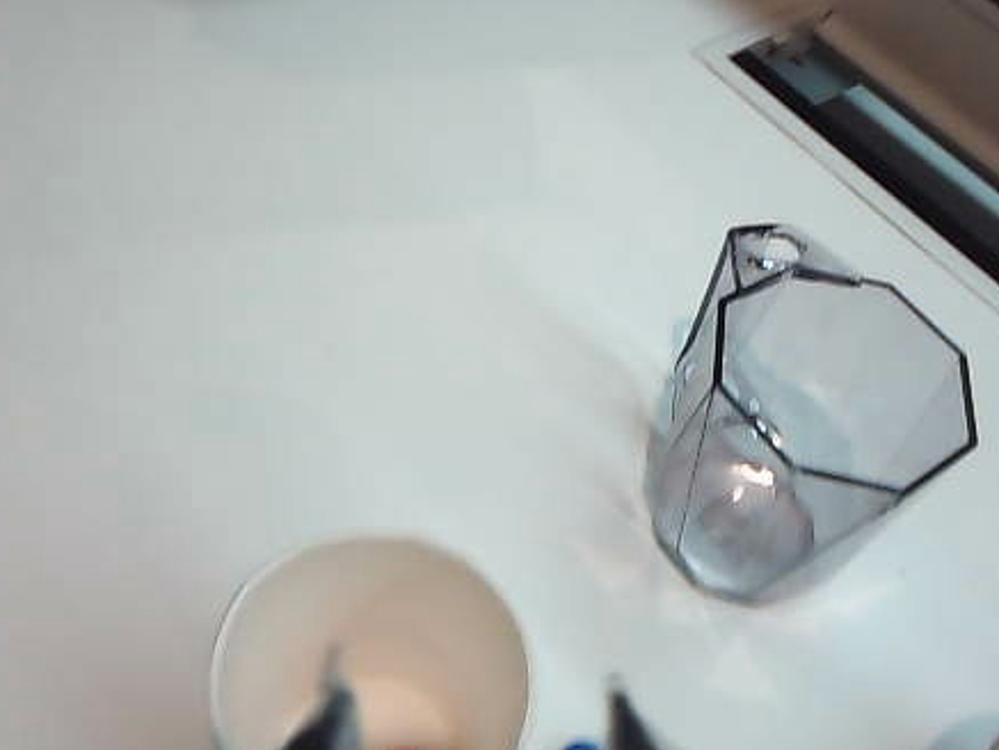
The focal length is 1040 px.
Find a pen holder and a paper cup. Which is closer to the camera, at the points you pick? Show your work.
Pen holder: pixel (819, 396), depth ≈ 35.6 cm
Paper cup: pixel (424, 636), depth ≈ 28.9 cm
Depths: 28.9 < 35.6
Answer: paper cup
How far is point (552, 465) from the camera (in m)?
0.380
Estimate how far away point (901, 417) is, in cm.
32.6
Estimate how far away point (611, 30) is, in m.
0.548
